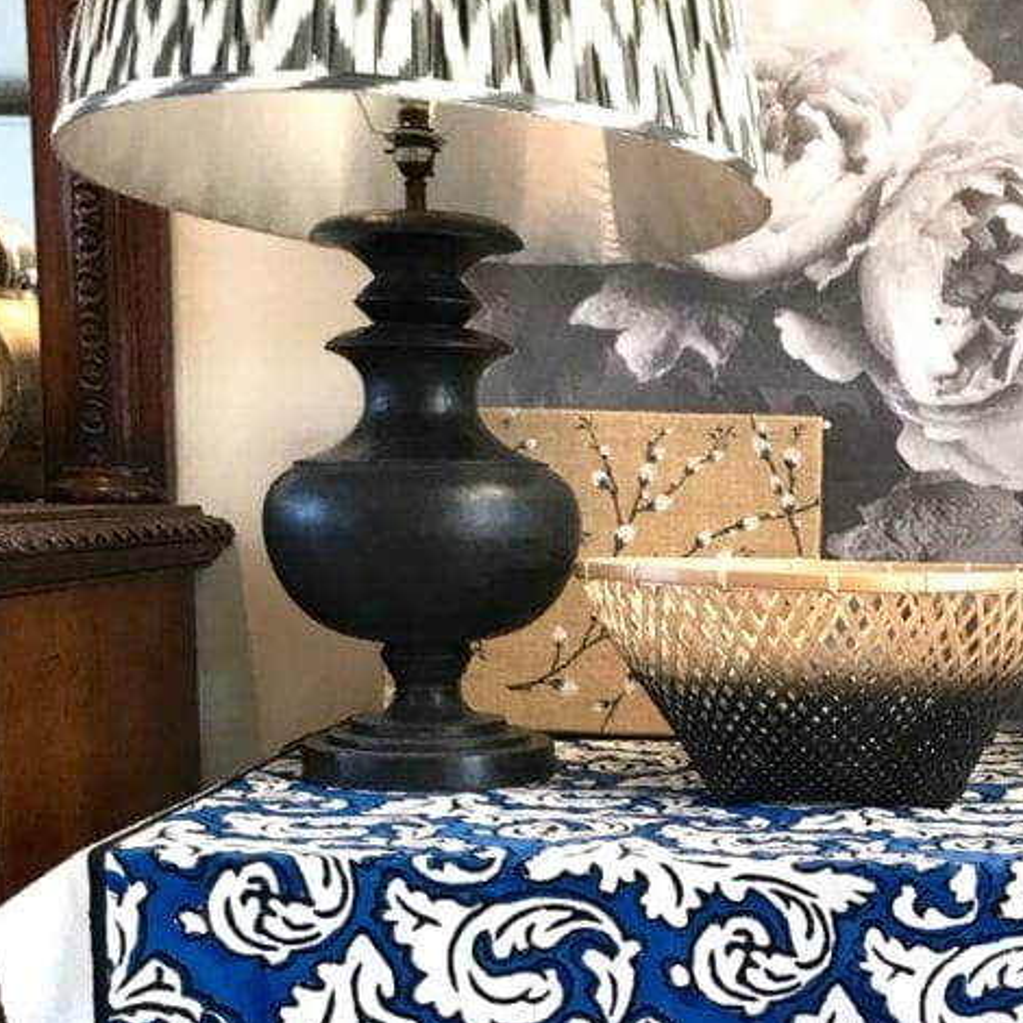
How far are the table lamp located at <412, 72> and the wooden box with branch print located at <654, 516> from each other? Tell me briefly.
Straight line: 0.61 metres.

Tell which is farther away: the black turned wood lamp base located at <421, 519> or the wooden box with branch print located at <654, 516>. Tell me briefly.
Probably the wooden box with branch print.

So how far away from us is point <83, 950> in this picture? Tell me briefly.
1.42 metres.

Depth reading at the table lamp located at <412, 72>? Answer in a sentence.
The table lamp located at <412, 72> sits about 1.40 metres away.

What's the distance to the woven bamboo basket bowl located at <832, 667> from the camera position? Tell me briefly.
Around 1.51 metres.

